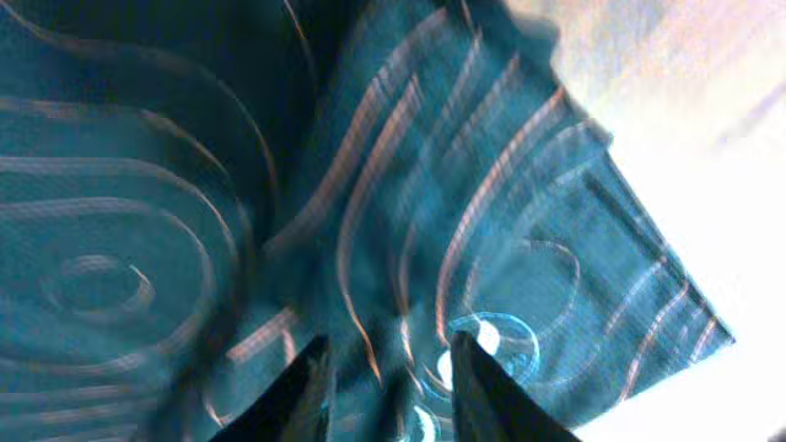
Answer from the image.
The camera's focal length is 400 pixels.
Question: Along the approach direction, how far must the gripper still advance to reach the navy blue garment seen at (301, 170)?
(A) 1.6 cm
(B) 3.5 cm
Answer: B

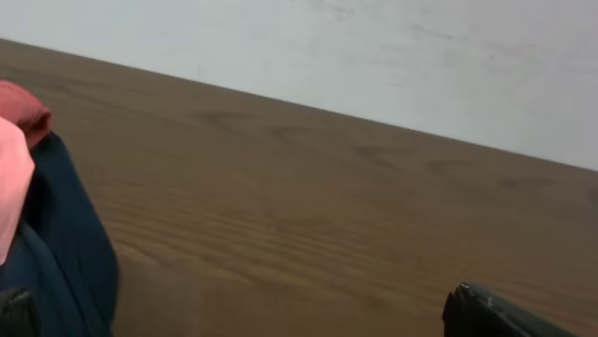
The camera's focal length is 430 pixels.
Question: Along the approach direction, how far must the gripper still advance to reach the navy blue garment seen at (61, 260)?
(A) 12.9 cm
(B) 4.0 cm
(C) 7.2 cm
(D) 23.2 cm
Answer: A

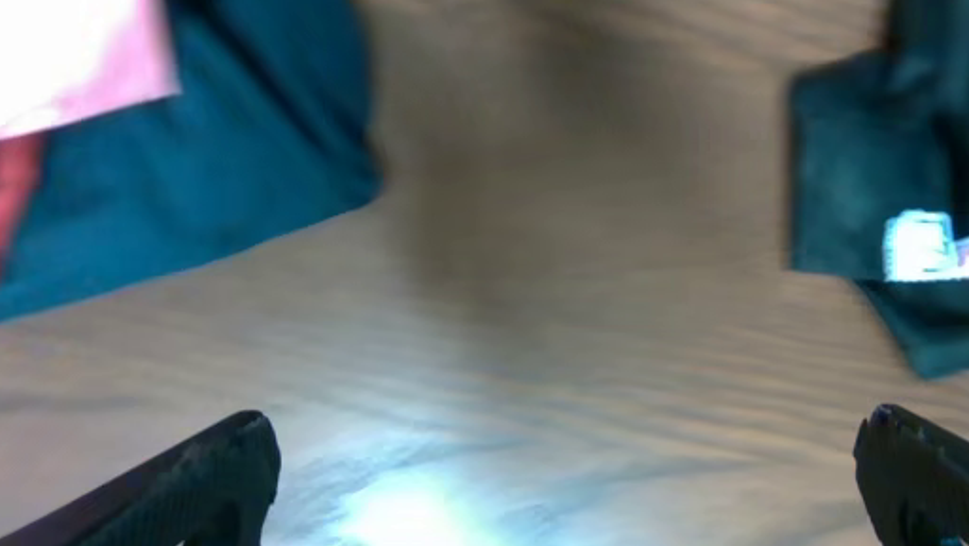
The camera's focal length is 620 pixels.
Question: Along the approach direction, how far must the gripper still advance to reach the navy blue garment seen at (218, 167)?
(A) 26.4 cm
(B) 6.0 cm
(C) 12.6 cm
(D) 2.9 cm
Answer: C

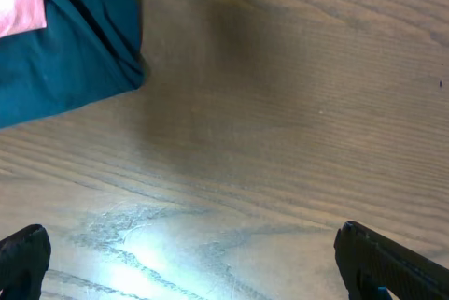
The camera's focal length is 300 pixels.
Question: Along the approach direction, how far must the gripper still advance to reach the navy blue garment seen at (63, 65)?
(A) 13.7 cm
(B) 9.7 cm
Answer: A

